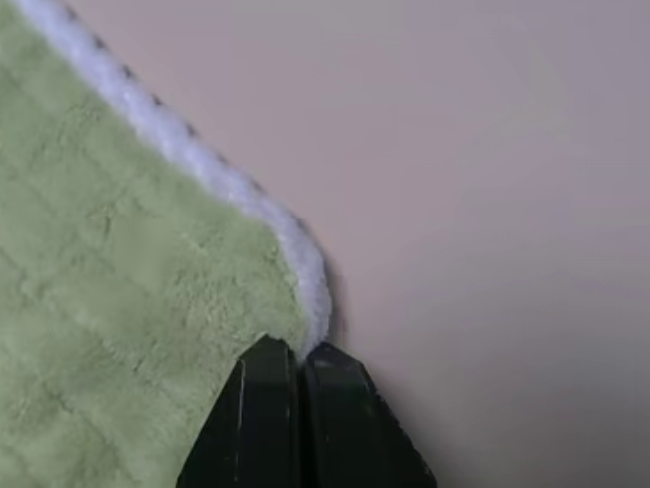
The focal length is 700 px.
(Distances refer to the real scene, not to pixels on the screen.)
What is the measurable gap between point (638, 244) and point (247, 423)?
95 millimetres

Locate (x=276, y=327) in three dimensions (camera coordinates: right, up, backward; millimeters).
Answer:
(-9, -15, -127)

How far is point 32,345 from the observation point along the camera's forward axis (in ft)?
0.406

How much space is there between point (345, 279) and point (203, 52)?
0.200ft

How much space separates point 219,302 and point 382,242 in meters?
0.037

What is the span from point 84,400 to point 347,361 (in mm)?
48

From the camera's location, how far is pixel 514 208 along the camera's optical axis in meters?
0.151

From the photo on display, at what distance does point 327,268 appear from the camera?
0.142m

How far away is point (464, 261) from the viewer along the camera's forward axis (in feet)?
0.477

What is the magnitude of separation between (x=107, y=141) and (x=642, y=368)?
0.113 meters

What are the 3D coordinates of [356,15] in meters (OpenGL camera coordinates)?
(0.006, 0.052, -0.165)

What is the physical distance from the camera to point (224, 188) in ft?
0.454

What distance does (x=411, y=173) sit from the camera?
15.2 centimetres

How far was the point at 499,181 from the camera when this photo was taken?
0.502 feet

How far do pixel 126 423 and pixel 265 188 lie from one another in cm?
5.6

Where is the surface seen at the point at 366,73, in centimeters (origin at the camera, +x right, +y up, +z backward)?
(0.9, 3.7, -16.0)

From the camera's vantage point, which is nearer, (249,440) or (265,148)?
(249,440)

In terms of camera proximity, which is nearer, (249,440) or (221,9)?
(249,440)

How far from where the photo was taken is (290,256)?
0.134 m

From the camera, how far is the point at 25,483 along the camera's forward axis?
116 millimetres
